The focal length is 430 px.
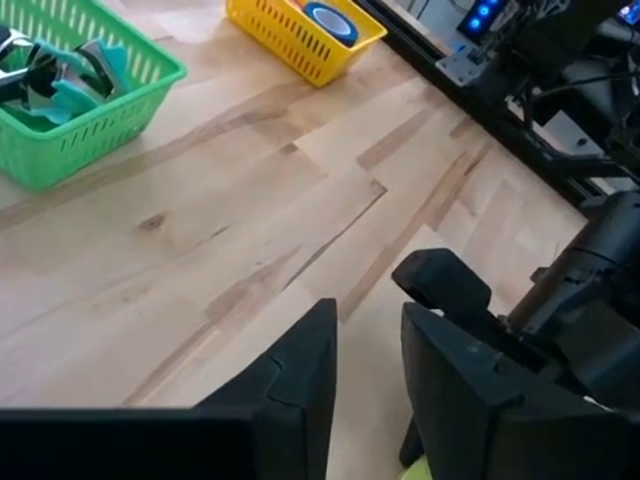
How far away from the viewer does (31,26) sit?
32.3cm

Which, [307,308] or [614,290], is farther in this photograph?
[307,308]

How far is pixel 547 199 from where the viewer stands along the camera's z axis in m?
0.744

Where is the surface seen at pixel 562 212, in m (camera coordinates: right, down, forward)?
(0.415, -0.047, 0.727)

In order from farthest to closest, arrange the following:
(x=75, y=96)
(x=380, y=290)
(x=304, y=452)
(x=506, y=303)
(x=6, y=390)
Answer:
(x=506, y=303), (x=380, y=290), (x=75, y=96), (x=6, y=390), (x=304, y=452)

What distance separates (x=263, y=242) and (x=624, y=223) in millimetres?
247

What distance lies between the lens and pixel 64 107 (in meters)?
0.296

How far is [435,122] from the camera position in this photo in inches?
27.62

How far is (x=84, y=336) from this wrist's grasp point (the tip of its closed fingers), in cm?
18.6

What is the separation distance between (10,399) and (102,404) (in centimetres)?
3.8

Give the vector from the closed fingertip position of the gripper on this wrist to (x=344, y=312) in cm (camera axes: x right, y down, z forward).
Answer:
(0.7, 3.8, 23.7)

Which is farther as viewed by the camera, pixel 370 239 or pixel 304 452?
pixel 370 239

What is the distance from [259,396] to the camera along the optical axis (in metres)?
0.061

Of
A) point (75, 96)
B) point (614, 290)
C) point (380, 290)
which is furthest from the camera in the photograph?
point (380, 290)

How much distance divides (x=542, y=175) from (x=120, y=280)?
0.741 m

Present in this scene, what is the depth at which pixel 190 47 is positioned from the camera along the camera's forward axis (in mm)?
463

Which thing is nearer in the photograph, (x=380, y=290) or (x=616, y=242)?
(x=616, y=242)

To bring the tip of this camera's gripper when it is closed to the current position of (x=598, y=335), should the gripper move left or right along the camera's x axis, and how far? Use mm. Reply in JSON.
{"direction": "right", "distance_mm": 135}

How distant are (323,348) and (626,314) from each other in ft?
0.766

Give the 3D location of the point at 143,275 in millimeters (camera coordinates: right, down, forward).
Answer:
(-110, 22, 271)

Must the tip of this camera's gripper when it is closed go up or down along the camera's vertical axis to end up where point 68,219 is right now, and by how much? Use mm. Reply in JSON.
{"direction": "up", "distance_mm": 33}

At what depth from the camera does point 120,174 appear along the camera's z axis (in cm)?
31.0

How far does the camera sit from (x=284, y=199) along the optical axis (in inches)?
15.54

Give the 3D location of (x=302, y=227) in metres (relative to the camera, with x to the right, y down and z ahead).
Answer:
(-0.016, -0.011, 0.383)

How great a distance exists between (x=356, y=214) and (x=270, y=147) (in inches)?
4.30

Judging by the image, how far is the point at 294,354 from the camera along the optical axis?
0.249 ft

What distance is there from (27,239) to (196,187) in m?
0.125
